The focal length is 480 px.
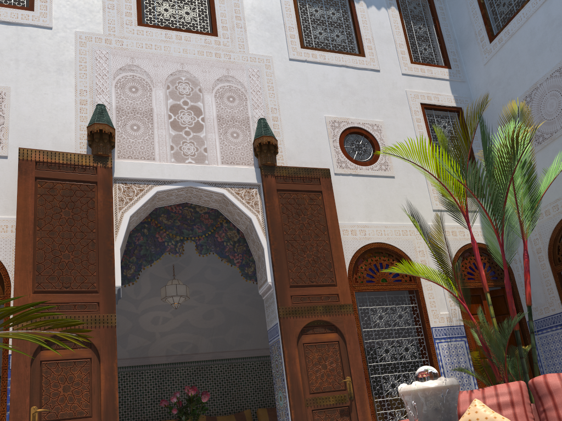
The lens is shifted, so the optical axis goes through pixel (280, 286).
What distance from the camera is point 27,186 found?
121 inches

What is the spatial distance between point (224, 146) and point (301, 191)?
687 millimetres

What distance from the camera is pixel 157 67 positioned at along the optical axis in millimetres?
3755

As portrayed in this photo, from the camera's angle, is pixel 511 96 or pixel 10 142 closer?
pixel 10 142

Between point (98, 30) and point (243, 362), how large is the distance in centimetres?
357

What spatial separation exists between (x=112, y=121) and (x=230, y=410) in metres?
3.29

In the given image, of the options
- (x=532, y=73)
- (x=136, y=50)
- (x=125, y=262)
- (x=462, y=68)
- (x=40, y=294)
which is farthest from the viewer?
(x=462, y=68)

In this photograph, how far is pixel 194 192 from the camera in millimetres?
3618

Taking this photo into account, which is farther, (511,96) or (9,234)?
(511,96)

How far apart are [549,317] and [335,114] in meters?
2.47

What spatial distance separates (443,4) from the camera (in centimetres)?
503

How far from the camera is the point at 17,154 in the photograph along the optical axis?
10.6ft

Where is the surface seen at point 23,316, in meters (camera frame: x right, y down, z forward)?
(-1.19, 0.14, 2.22)

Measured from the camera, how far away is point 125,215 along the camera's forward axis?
332 cm

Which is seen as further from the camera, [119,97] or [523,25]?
[523,25]

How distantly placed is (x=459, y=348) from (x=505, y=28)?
2.91 meters

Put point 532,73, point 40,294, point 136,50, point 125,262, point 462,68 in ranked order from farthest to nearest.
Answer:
point 462,68 > point 532,73 > point 136,50 > point 125,262 > point 40,294

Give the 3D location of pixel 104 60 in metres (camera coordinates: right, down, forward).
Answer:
(-1.34, -1.71, 3.63)

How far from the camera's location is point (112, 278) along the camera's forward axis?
3.10 m

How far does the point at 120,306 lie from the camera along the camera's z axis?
5387 mm

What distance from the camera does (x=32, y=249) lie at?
2964 millimetres

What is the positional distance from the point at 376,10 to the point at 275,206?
8.40ft

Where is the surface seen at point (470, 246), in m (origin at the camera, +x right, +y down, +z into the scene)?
(1.64, -0.34, 4.15)
